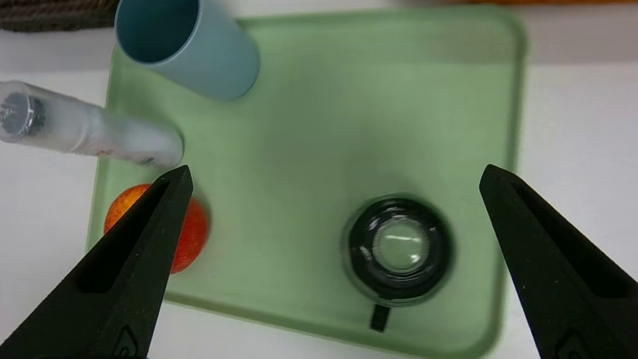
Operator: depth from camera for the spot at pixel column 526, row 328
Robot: About 0.271 metres
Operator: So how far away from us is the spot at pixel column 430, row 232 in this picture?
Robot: About 0.279 metres
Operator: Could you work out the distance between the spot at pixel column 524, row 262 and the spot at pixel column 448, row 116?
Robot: About 0.224 metres
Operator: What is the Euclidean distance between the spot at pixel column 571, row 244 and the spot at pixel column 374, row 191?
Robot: About 0.221 metres
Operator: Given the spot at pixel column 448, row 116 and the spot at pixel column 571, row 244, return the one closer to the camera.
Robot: The spot at pixel column 571, row 244
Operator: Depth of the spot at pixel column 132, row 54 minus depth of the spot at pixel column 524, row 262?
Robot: About 0.168 metres
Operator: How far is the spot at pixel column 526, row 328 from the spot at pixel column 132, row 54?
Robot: About 0.343 metres
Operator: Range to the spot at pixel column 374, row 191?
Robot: About 0.314 metres
